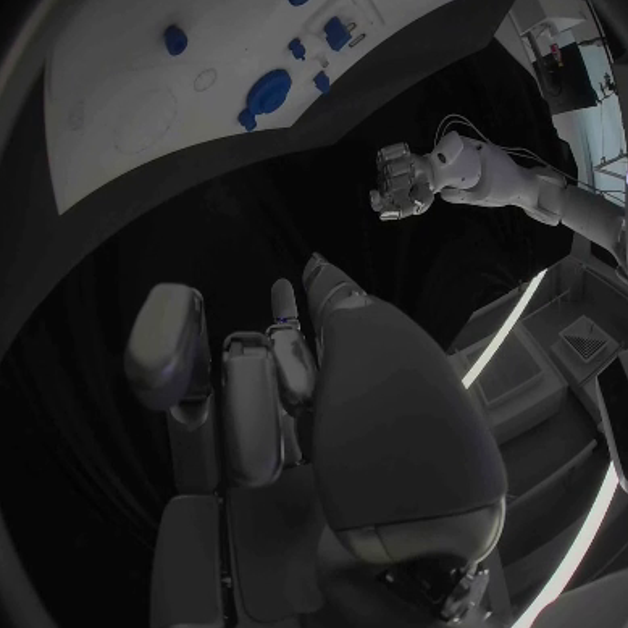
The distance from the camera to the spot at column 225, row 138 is 262 mm.
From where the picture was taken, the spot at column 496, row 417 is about 1576 mm away.
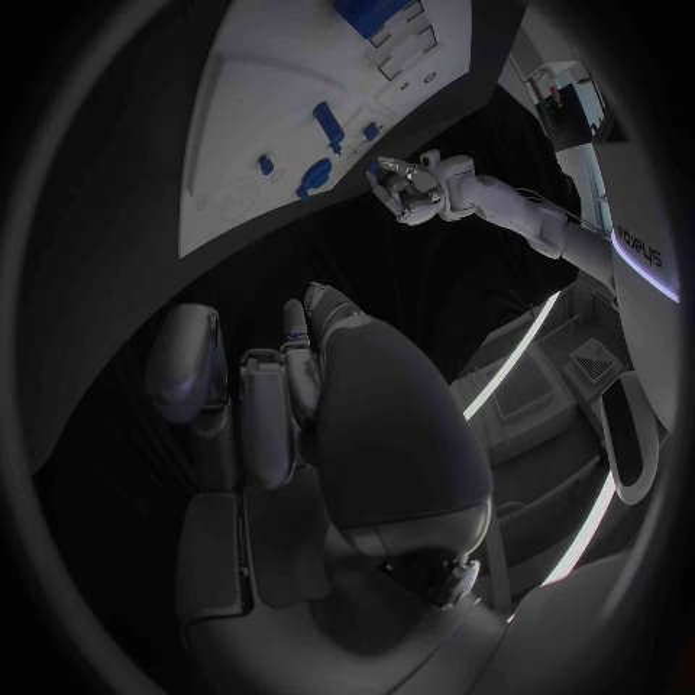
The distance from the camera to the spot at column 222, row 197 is 177 mm.
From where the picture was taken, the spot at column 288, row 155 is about 188 mm away.
